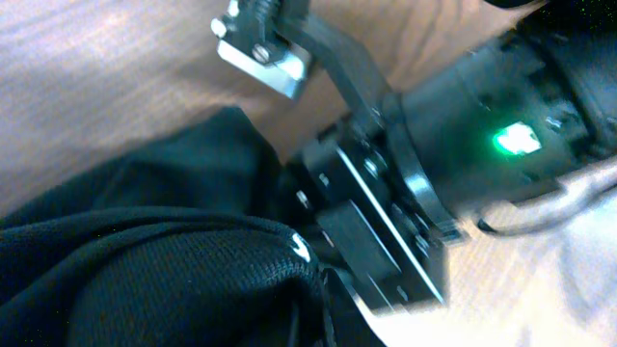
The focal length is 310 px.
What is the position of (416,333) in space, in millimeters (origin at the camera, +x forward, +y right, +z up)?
(197, 67, -101)

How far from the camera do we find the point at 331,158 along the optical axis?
0.095 m

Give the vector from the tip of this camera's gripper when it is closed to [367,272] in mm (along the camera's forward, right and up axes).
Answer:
(7, 20, 1)

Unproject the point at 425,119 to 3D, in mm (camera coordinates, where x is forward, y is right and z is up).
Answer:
(105, 38, 18)

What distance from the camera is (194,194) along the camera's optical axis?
0.620 ft

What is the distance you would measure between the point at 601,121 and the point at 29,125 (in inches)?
10.78

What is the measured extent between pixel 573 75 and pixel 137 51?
25.0 centimetres

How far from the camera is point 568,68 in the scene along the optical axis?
8.4 centimetres

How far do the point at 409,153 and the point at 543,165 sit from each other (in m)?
0.040

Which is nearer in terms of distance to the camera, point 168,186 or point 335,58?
point 335,58

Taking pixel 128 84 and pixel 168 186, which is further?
pixel 128 84

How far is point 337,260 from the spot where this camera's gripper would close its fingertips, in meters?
0.015

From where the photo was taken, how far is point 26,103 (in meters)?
0.195

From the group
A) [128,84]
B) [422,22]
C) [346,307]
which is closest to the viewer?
[346,307]

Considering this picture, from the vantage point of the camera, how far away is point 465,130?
98 mm

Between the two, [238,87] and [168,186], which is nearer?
[168,186]

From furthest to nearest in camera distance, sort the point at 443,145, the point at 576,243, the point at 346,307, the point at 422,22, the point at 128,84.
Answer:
the point at 422,22
the point at 576,243
the point at 128,84
the point at 443,145
the point at 346,307

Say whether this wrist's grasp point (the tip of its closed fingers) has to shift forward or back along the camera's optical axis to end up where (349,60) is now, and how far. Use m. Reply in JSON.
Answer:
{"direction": "forward", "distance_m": 0.023}

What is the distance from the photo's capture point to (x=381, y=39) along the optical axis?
0.284 m

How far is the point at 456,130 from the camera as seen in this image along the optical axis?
0.325 feet

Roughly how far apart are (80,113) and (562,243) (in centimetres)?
36.6

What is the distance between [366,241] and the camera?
0.098m

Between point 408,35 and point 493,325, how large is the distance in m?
0.250

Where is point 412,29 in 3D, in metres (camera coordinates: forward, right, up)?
(0.298, 0.097, 0.139)

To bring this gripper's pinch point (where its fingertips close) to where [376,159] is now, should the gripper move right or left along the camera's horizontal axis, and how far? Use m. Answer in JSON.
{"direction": "right", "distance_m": 0.023}

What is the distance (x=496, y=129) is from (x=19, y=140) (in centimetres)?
24.9

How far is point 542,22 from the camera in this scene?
91 mm
